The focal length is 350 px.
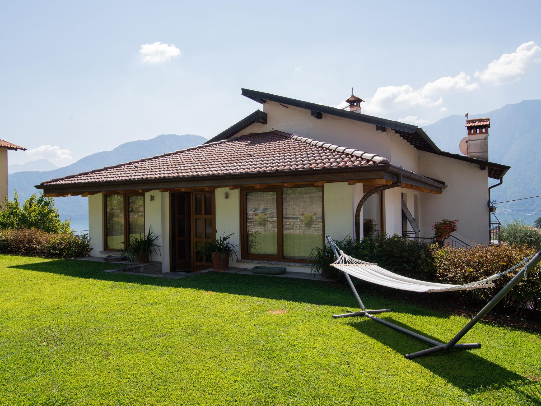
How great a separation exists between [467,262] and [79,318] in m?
6.36

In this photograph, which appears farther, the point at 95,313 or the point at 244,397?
the point at 95,313

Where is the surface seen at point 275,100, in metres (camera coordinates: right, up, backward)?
(0.17, 3.60, -12.39)

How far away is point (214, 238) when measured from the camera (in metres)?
10.1

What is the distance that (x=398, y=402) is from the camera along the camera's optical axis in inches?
122

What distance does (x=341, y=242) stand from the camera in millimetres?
8133

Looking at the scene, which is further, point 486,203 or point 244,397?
point 486,203

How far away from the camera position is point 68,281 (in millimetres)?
8164

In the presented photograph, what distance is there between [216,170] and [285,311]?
455 centimetres

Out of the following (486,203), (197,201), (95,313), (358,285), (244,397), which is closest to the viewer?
(244,397)

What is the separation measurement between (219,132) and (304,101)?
4.15 m

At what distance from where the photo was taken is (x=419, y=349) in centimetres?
420

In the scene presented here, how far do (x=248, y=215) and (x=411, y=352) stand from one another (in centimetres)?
622

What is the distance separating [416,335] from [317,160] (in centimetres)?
460

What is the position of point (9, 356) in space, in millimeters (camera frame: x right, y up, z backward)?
(-3016, -1773, -4086)

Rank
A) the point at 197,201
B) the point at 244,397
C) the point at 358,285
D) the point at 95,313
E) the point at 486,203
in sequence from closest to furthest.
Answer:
the point at 244,397, the point at 95,313, the point at 358,285, the point at 197,201, the point at 486,203

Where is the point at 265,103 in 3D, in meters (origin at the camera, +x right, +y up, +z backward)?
(-0.20, 3.72, -13.22)

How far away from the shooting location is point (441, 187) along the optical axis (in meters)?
12.8

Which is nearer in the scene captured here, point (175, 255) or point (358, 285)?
point (358, 285)

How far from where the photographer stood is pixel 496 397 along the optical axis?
319cm

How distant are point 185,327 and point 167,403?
6.26ft

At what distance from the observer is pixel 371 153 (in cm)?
1023

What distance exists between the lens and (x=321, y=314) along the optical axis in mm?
5547
